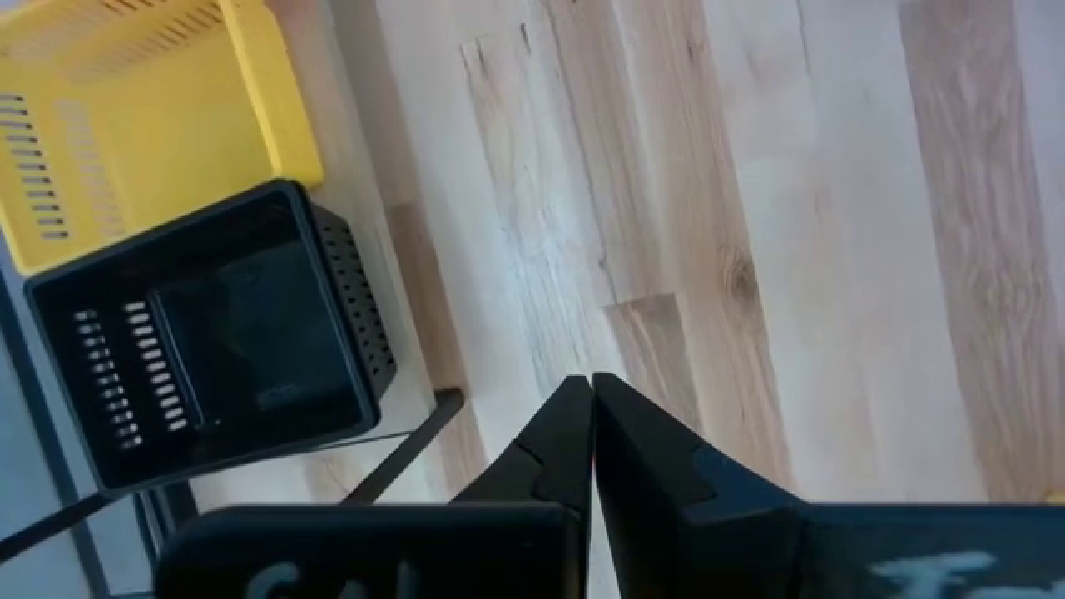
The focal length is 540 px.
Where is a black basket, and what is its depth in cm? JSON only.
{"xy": [208, 323], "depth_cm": 30.9}
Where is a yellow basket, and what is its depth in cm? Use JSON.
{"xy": [153, 117], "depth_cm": 30.2}
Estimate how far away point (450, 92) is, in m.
0.310
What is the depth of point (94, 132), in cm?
30.0
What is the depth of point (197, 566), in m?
0.036
